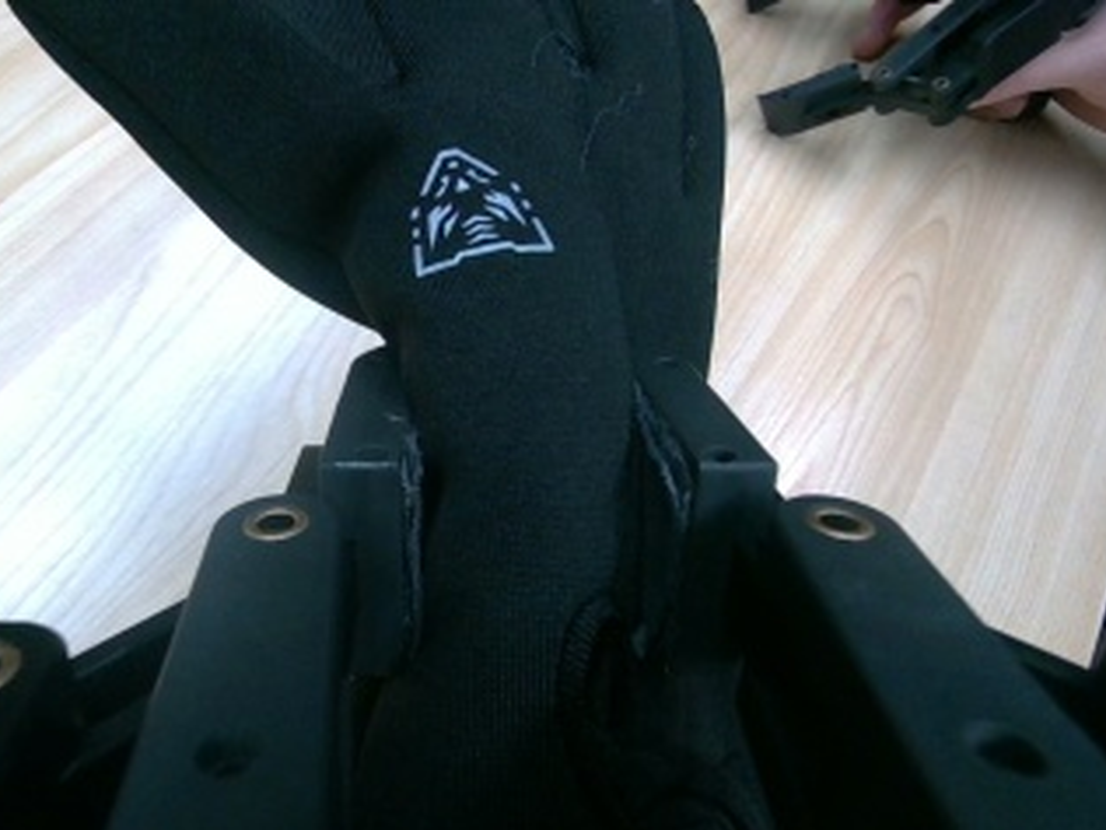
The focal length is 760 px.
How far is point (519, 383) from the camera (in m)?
0.089
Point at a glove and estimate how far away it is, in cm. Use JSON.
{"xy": [512, 351], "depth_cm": 9.0}
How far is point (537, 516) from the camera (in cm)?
8.6
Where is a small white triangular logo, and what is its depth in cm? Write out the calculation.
Pixel: (477, 215)
Edges: (410, 218), (523, 194)
Size in the image = √((523 - 410)² + (218 - 194)²) = 116 px
Real size ≈ 1.5 cm
Depth = focal length × real size / size in the image = 760 × 1.5 / 116 = 9.8 cm
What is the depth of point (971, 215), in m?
0.345
